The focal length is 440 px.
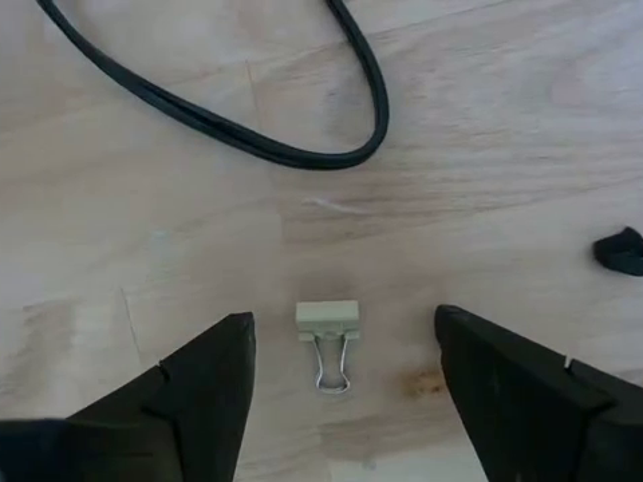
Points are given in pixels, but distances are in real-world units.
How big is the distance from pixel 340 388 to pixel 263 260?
0.040 m

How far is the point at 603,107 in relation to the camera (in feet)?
0.336

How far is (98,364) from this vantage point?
12.1 cm

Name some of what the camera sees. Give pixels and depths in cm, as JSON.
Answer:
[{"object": "dark scrap", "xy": [627, 251], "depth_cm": 10.4}, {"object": "small pale binder clip", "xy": [328, 340], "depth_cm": 11.4}, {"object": "wooden table", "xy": [516, 121], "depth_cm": 10.4}]

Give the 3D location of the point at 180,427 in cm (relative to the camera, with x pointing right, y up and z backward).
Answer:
(-2.0, -2.6, -5.9)

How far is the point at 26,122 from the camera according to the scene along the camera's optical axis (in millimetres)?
114

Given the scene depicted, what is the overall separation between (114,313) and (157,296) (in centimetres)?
1.4

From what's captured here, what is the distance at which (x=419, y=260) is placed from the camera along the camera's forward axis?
0.110m

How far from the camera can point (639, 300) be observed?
107 mm

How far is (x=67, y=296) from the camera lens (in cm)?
11.9

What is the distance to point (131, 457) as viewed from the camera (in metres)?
0.046

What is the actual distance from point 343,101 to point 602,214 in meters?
0.067

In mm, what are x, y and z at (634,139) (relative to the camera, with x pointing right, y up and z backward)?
(72, 23, -103)

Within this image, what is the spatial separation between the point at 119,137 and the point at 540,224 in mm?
109

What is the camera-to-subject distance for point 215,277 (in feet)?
0.378
